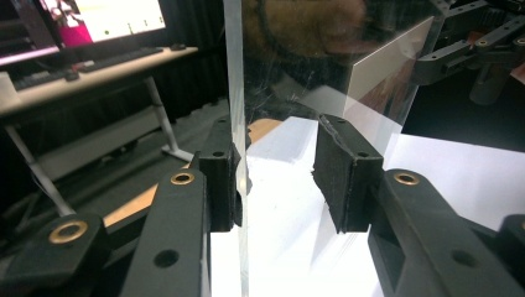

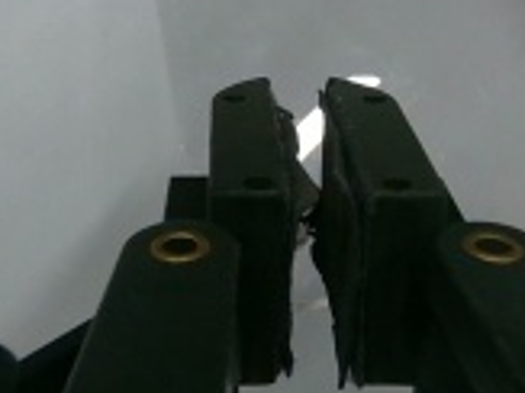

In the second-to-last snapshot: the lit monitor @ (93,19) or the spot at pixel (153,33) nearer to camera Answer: lit monitor @ (93,19)
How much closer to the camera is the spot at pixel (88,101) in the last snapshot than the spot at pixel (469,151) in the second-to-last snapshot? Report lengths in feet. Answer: 1.0
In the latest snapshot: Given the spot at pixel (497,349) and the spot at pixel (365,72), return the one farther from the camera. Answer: spot at pixel (365,72)
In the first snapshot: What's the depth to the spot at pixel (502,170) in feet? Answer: 1.3
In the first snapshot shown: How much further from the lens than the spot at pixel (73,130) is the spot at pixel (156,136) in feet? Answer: 2.3
